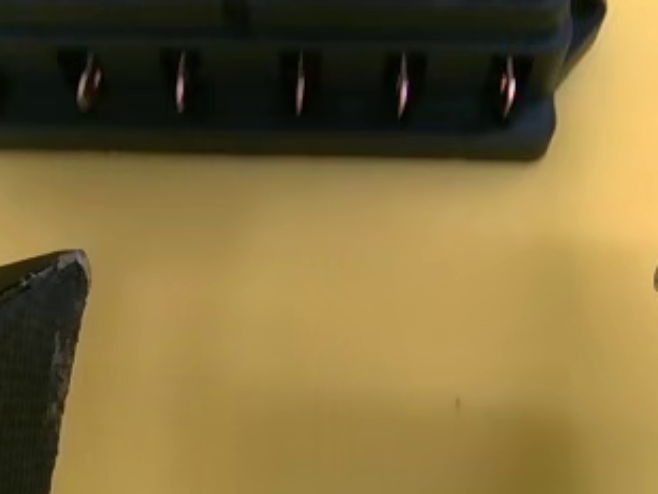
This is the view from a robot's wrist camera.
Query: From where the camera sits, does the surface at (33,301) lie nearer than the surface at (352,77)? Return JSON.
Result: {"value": true}
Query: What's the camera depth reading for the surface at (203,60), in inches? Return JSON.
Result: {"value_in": 4.4}
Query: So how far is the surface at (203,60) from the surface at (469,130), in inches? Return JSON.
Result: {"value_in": 1.5}
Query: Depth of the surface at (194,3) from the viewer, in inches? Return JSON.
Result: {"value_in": 4.2}
